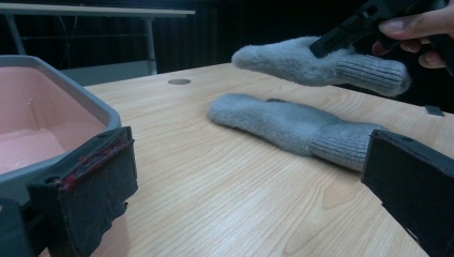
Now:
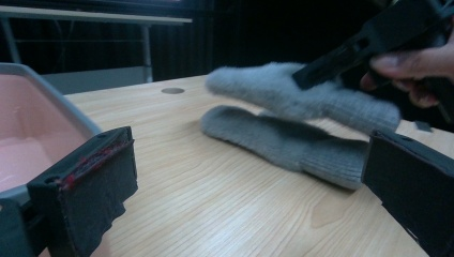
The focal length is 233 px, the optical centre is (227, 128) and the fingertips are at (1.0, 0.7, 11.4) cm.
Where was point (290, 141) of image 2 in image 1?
[299, 126]
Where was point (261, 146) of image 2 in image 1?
[270, 131]
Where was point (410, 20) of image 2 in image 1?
out of view
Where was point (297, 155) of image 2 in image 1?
[306, 140]
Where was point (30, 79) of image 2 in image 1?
[43, 71]
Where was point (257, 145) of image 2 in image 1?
[266, 130]
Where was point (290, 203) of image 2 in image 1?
[301, 186]
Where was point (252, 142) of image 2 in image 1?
[261, 128]
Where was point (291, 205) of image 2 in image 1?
[302, 187]
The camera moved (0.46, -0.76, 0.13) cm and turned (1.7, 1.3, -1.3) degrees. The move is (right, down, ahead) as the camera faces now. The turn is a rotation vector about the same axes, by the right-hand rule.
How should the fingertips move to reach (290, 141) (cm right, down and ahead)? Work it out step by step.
In image 1: (299, 126)
Lens distortion: small
Corrected for the turn = (299, 126) rotated by (-1.7, -1.3, 1.3) degrees = (293, 134)
Disparity in y = 134 − 141 = -7 px, too small to triangulate
Depth ≈ 26.4 cm
Right of the camera = (x − centre x) × depth ÷ focal length = (290 − 227) × 26.4 ÷ 233 = 7.1 cm
Down from the camera = (y − centre y) × depth ÷ focal length = (141 − 128) × 26.4 ÷ 233 = 1.5 cm
Offset = (right, down, depth) − fingertips = (7.1, 1.5, 26.4) − (1.0, 0.7, 11.4) = (6.1, 0.8, 15.0) cm
Between the fingers? no
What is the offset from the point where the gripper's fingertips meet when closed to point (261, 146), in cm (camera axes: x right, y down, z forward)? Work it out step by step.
In image 1: (270, 131)
Lens distortion: small
Corrected for the turn = (270, 131) rotated by (-1.7, -1.3, 1.3) degrees = (264, 139)
Disparity in y = 139 − 146 = -7 px, too small to triangulate
Depth ≈ 27.4 cm
Right of the camera ≈ 4.1 cm
Down from the camera ≈ 2.0 cm
Offset = (right, down, depth) − fingertips = (4.1, 2.0, 27.4) − (1.0, 0.7, 11.4) = (3.1, 1.3, 16.0) cm
Between the fingers? no
